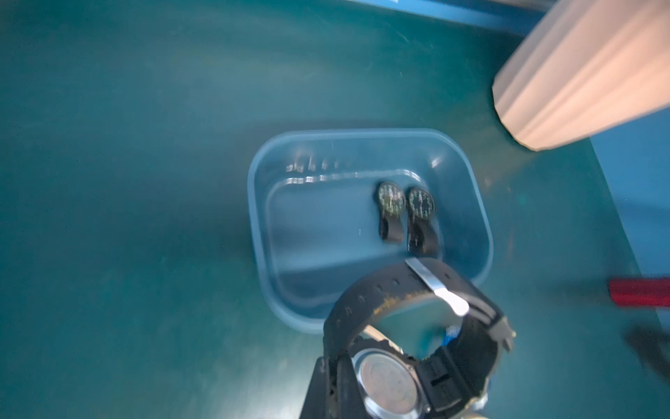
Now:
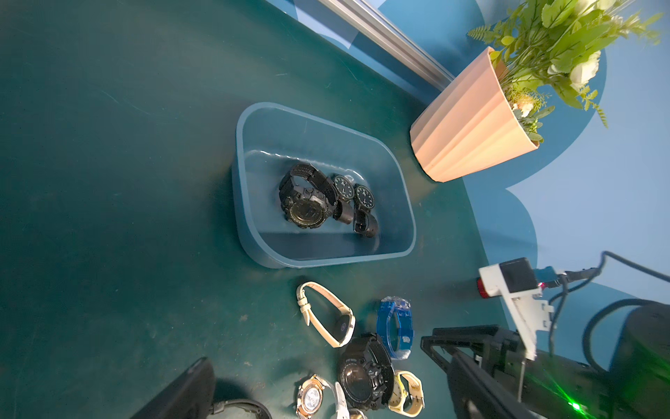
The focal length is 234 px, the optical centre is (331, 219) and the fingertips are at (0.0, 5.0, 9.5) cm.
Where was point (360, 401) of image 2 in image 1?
out of view
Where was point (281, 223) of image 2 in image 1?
[311, 260]
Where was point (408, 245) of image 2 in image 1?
[482, 266]
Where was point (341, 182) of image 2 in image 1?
[388, 192]
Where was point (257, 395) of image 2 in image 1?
out of view
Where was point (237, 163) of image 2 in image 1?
[250, 224]
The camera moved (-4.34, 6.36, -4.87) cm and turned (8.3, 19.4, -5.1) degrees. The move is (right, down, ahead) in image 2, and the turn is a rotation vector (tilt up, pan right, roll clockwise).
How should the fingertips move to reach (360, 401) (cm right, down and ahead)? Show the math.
In image 1: out of view, so can't triangulate
Depth by eye: about 24.4 cm
Right of the camera: about 3.0 cm
Down from the camera: about 17.8 cm
From the fingertips = (right, down, depth) - fingertips = (3.0, 17.8, 24.4) - (0.0, 5.0, 9.5) = (3.0, 12.8, 14.9) cm
Between the fingers? no
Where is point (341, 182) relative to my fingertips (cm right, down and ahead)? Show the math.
In image 1: (388, 192)
Lens distortion: small
Corrected for the turn = (388, 192) rotated by (-8.3, -19.4, 5.1) degrees = (308, 228)
Disparity in y = 228 - 182 = 46 px
Pixels from centre = 228 - 219 = 9 px
Depth = (focal length * move down - pixels from centre * move ahead) / disparity = (234 * 6.36 - 9 * (-4.87)) / 46 = (1488.24 - (-43.83)) / 46 = 1532.07 / 46 = 33.3 cm
Right of the camera: about 1.5 cm
Down from the camera: about -4.8 cm
From the fingertips = (right, down, depth) - fingertips = (1.5, -4.8, 33.3) - (0.0, 5.0, 9.5) = (1.5, -9.8, 23.8) cm
Between the fingers? no
